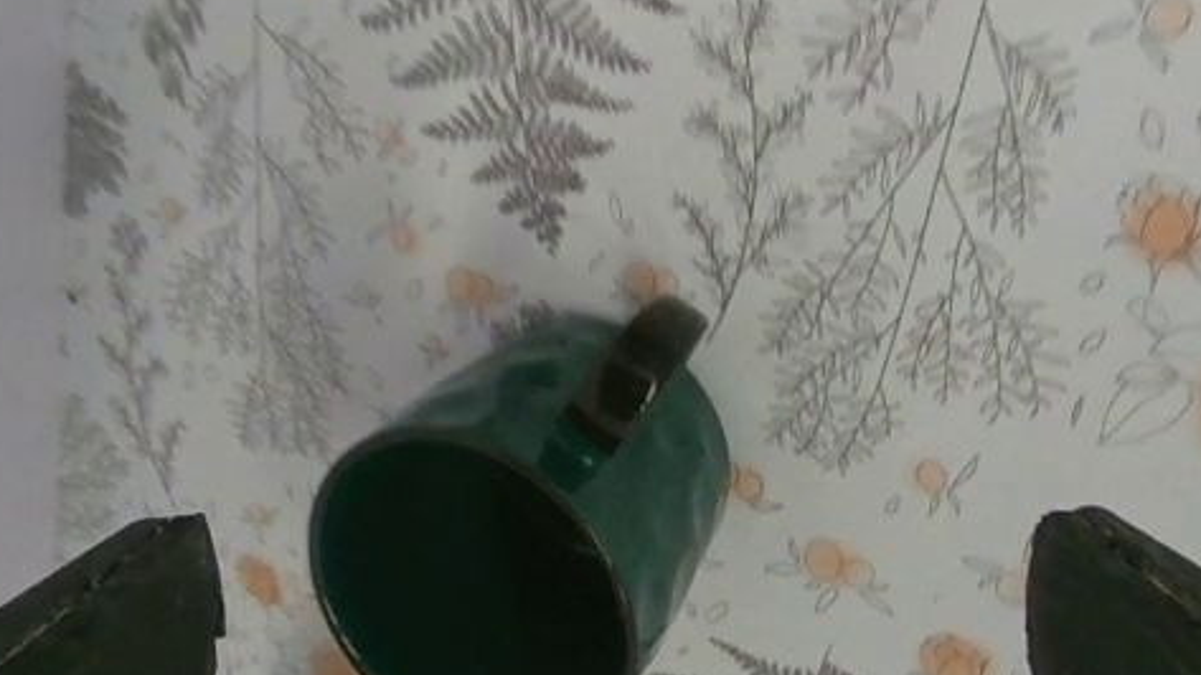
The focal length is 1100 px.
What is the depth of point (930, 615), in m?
0.303
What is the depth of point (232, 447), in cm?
40.1
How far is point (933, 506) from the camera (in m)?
0.295
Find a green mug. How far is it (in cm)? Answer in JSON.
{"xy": [514, 518], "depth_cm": 33.7}
